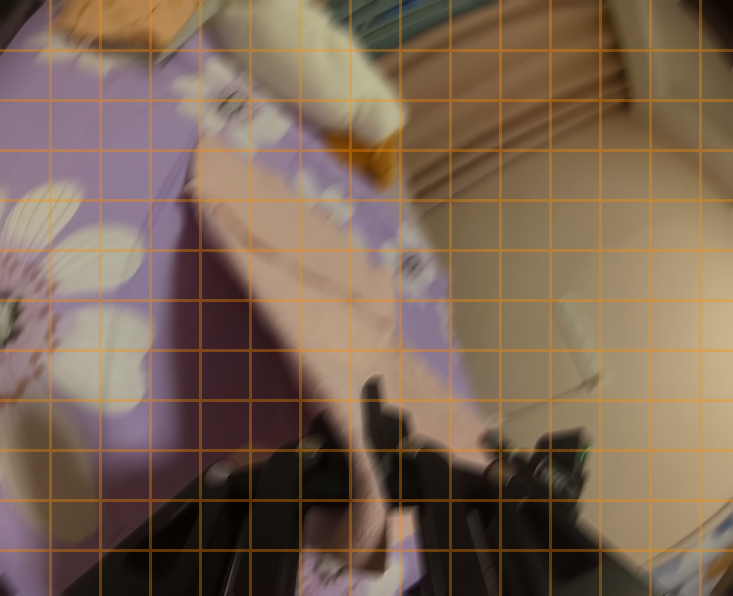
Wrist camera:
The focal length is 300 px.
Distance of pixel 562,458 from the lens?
25.9 cm
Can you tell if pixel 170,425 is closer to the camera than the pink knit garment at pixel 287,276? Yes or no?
Yes
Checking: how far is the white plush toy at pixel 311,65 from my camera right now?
39.9 cm
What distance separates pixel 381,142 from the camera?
54.3 cm
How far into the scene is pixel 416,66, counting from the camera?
99.3 cm
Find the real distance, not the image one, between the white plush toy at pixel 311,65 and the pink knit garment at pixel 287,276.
39.6 cm
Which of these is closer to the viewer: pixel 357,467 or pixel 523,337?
Pixel 357,467
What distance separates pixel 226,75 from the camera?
37.4 cm
